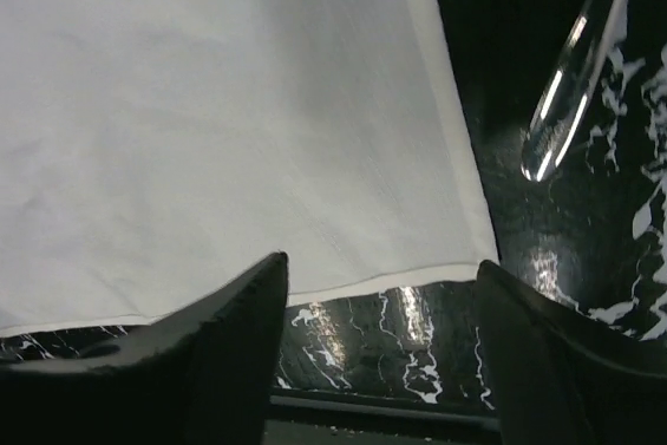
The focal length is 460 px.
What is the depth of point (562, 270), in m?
0.21
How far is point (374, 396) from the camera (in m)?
0.31
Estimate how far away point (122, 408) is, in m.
0.06
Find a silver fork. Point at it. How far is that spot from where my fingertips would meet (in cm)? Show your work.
Where the fingertips would meet: at (376, 268), depth ≈ 14.9 cm
Silver fork: at (574, 66), depth ≈ 15.5 cm
Forward = object depth − fingertip depth = 15.5 − 14.9 = 0.6 cm
Right of the fingertips ≈ 6.6 cm
Down from the fingertips ≈ -6.7 cm
Straight-line distance = √(forward² + right² + down²) = √(0.6² + 6.6² + (-6.7)²) = 9.4 cm
